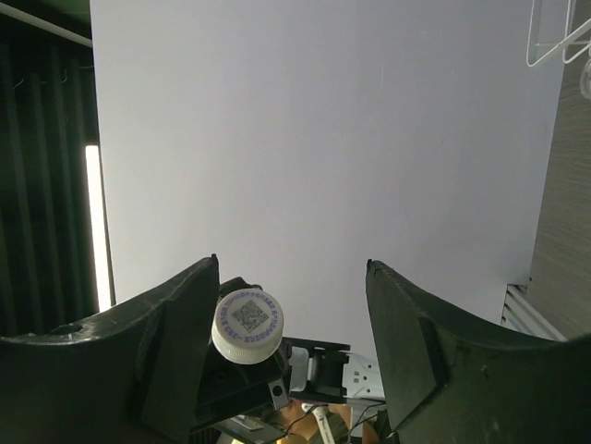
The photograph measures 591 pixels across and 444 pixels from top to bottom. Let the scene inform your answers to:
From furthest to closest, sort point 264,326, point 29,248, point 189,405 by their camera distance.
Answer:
point 29,248 > point 264,326 > point 189,405

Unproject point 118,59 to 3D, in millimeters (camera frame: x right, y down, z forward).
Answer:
(-393, -357, 790)

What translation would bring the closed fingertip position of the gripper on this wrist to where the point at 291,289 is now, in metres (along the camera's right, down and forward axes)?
(-0.010, 0.138, 0.692)

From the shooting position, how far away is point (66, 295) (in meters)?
2.115

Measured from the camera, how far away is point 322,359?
57.3 cm

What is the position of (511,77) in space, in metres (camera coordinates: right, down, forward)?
(0.403, -0.271, 0.673)

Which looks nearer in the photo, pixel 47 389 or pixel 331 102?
pixel 47 389

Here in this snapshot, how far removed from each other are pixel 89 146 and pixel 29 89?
377mm

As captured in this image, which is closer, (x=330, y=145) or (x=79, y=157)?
(x=330, y=145)

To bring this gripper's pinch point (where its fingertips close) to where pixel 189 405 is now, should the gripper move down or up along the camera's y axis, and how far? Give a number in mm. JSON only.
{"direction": "down", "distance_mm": 39}

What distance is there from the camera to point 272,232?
818 millimetres

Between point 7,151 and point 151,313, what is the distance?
2197 millimetres

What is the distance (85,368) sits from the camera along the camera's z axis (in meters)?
0.055

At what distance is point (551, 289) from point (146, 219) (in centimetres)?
83.7

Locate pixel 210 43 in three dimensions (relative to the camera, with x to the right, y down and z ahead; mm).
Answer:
(-181, -371, 751)

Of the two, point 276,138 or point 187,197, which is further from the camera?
point 187,197

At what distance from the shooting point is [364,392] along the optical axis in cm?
53.8

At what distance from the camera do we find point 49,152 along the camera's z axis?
1.919 meters

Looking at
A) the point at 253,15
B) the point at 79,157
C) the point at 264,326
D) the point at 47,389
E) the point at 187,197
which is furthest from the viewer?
the point at 79,157

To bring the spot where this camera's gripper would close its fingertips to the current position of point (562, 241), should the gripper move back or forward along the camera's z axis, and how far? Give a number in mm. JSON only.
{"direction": "forward", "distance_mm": 418}

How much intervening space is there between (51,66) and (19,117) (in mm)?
310

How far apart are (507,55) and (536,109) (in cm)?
11.7

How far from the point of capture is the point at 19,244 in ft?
6.133

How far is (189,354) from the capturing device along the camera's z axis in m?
0.109

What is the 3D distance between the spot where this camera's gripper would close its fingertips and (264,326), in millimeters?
28

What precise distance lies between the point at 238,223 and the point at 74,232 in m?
1.702

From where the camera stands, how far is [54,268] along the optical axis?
2027 millimetres
